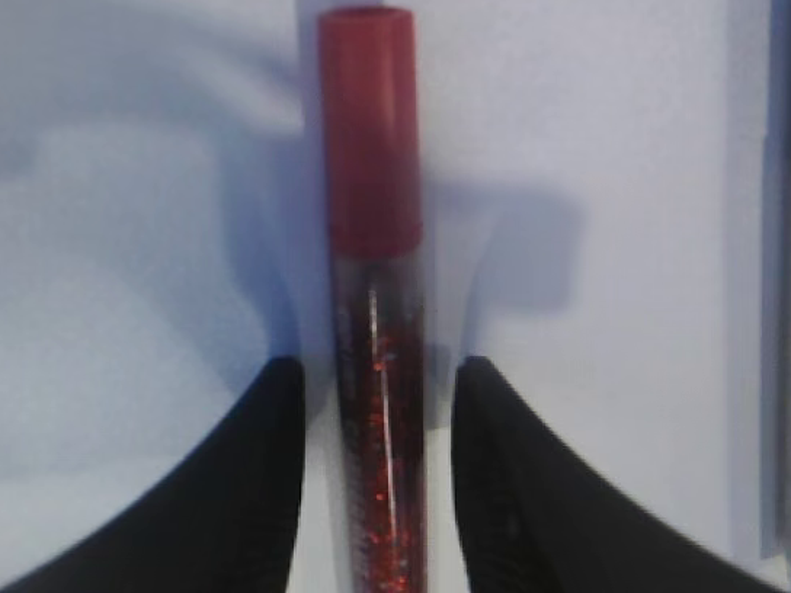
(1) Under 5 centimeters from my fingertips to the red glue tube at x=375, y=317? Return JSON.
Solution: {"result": true}
